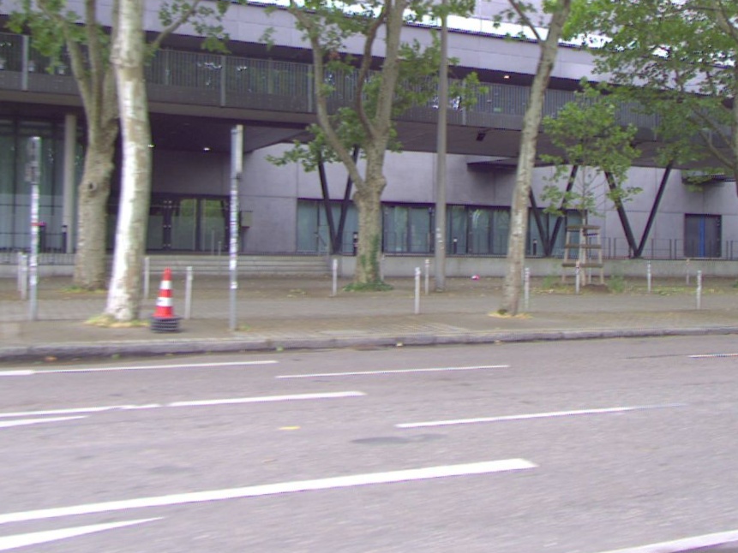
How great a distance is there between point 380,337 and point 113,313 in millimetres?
4212

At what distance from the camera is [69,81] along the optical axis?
83.0 ft

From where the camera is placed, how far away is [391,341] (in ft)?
43.2

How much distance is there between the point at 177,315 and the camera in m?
14.5

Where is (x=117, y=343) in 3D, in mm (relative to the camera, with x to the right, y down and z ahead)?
(-3566, 901, 11973)

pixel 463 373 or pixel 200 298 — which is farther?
pixel 200 298

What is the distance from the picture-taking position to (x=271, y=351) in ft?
37.9

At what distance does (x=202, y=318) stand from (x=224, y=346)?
6.65 feet

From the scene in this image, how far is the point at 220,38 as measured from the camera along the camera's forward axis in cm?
2238

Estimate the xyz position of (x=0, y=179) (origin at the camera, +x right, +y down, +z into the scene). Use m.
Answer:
(-12.65, -3.20, 28.71)

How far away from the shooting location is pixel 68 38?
20.8 m

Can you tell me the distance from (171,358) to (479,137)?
27.1m

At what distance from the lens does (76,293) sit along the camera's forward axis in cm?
1870

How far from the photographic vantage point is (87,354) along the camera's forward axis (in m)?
11.6

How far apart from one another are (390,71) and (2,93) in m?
12.9

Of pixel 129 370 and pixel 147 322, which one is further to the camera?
pixel 147 322

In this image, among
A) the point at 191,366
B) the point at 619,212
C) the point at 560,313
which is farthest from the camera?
the point at 619,212

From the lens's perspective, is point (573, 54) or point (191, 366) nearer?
point (191, 366)

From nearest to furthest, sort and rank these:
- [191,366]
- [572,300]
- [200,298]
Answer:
[191,366] < [200,298] < [572,300]

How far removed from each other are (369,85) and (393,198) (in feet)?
61.7

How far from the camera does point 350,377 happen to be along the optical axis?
9.31 metres

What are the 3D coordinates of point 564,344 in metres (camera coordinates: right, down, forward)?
(2.92, 0.97, 12.71)

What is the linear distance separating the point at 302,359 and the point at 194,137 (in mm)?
27097
